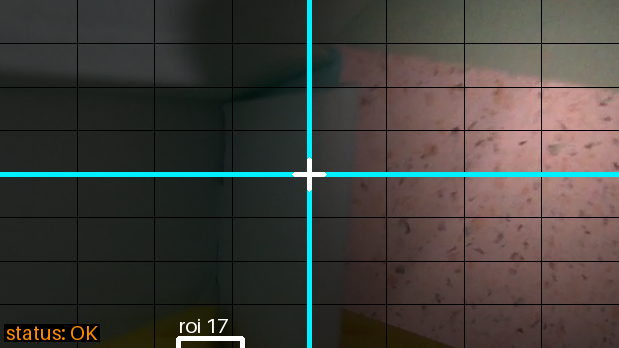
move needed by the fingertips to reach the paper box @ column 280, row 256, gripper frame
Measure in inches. right 0.1, then up 1.2, then back 0.7
